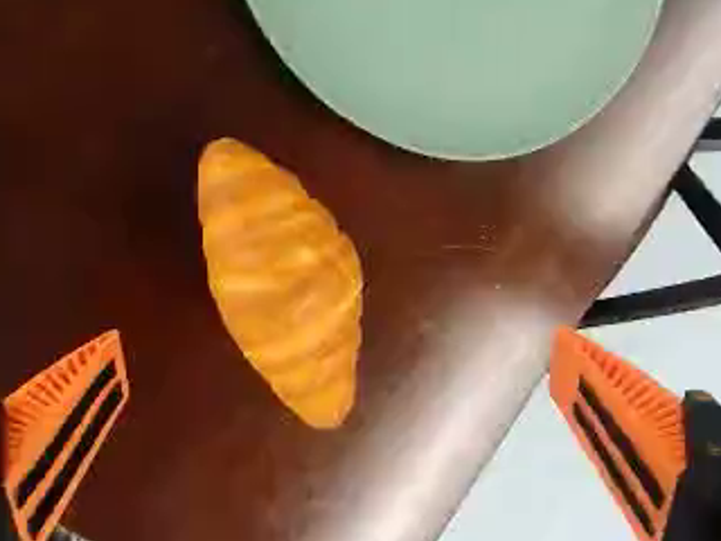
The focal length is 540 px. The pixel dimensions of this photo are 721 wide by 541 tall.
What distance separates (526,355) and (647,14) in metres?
0.208

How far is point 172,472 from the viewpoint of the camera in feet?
0.877

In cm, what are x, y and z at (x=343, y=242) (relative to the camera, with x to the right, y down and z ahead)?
(-0.8, -1.3, 24.5)

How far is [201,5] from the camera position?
0.239 m

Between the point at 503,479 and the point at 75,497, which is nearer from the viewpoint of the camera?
the point at 75,497

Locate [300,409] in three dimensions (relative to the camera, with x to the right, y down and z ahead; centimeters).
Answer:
(-2.8, 6.3, 25.7)

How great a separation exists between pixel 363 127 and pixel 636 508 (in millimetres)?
184

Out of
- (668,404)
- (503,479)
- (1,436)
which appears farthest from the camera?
(503,479)

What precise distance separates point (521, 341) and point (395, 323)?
0.080 meters

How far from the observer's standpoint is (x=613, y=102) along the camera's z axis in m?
0.320

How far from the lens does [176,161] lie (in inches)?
9.70

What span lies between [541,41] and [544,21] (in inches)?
0.45

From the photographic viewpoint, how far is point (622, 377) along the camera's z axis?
0.500 ft

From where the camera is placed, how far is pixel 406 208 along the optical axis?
0.288 m

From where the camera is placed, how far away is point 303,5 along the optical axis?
0.247 metres

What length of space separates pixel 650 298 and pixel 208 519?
497mm

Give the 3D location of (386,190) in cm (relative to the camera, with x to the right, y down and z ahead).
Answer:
(1.3, -4.3, 28.2)

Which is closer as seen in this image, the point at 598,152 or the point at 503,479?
the point at 598,152

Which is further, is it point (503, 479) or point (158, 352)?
point (503, 479)

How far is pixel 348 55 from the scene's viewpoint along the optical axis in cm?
25.8

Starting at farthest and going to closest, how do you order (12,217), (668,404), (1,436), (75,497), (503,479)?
(503,479) > (75,497) > (12,217) > (668,404) > (1,436)

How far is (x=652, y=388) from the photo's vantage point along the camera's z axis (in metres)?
0.149

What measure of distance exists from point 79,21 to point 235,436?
209mm
